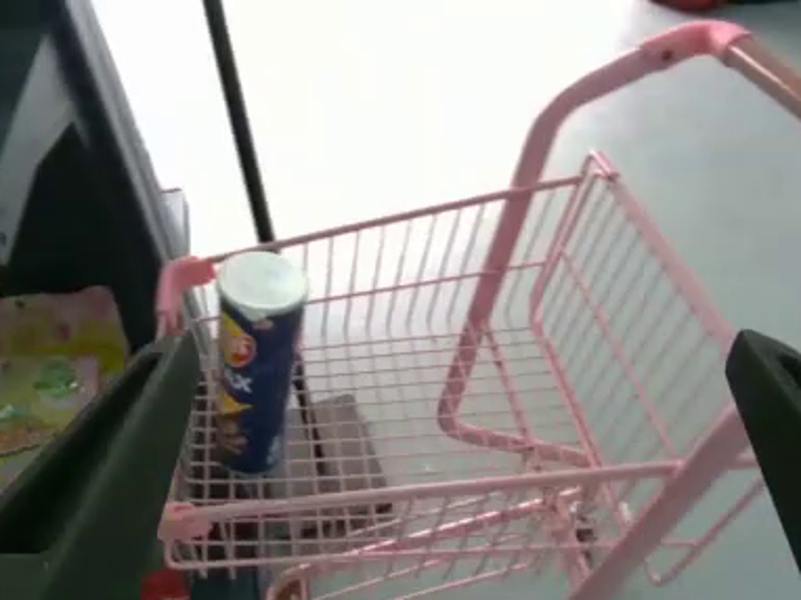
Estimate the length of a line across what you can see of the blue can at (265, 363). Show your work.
Physical size ~ 5.5 cm
Edge pixels: (223, 363), (294, 363)
Apparent size = 294 - 223 = 71 px
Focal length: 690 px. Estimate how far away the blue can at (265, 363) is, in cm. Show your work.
Depth = focal length * physical size / apparent size = 690 * 5.5 / 71 = 53.5 cm
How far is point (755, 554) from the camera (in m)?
1.244
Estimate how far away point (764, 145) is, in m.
2.327
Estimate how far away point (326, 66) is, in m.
2.658
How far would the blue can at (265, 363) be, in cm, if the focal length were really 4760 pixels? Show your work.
Depth = focal length * physical size / apparent size = 4760 * 5.5 / 71 = 368.7 cm
